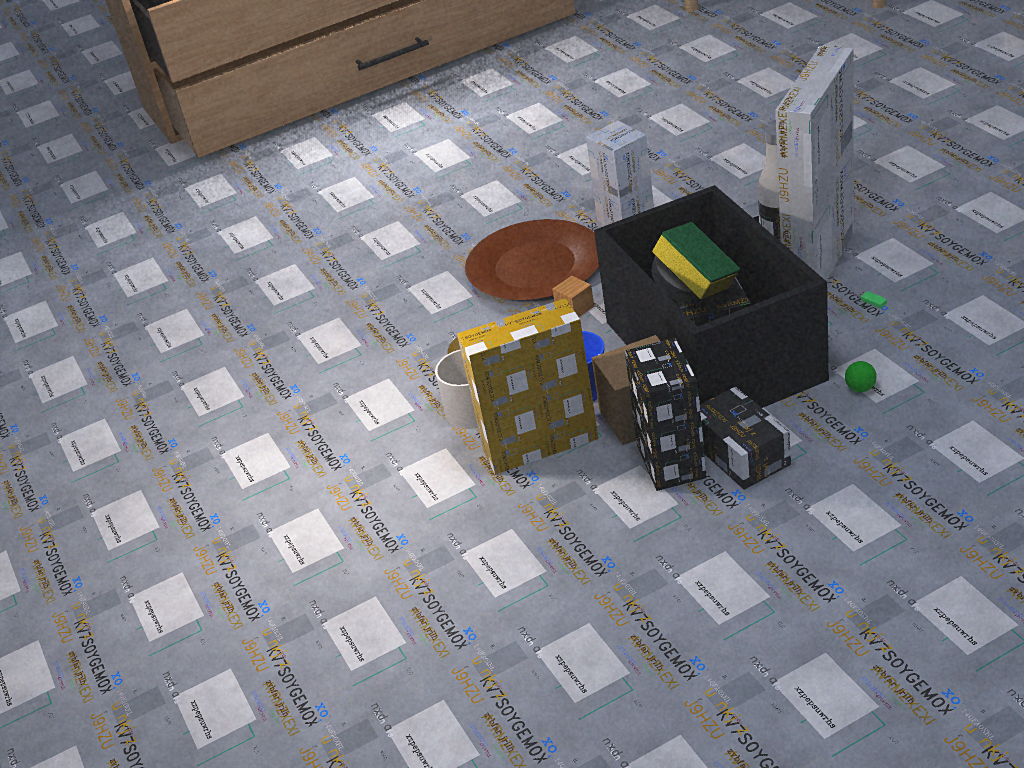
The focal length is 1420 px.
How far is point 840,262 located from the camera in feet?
7.208

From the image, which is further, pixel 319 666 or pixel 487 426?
pixel 487 426

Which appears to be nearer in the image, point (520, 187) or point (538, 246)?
point (538, 246)

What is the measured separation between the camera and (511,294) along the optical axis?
224.3 centimetres

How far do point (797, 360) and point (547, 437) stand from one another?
0.357 meters

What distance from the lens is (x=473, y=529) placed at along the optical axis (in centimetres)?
186.6

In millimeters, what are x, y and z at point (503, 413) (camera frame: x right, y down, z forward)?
(-11, 39, 1884)

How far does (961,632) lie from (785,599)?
202 millimetres

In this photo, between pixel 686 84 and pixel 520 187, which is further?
pixel 686 84

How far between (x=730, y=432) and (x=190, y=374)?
882mm

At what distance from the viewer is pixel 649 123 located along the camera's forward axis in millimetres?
2620

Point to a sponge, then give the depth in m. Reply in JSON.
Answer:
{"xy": [696, 260], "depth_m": 1.968}

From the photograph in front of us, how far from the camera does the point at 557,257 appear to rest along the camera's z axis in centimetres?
232.0

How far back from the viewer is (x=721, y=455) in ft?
6.106

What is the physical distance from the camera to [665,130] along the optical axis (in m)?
2.591

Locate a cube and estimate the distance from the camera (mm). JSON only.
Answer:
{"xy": [575, 294], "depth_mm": 2165}

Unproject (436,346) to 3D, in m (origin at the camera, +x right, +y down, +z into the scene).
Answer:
(-0.116, -0.058, 2.189)

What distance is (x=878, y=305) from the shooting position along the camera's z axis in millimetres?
2092

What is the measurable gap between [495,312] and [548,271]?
124mm
